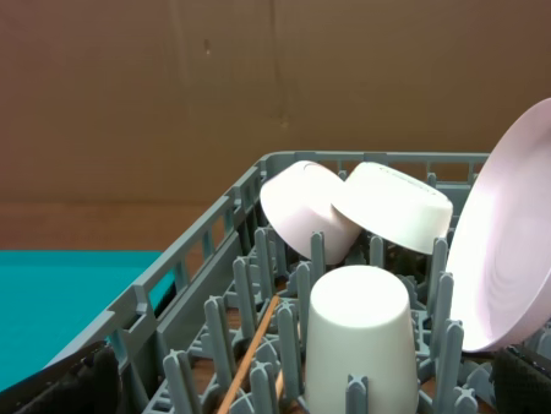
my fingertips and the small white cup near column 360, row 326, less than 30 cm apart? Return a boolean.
True

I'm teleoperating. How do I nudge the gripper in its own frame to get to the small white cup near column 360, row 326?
Right: 2.7 cm; down: 6.2 cm; forward: 8.9 cm

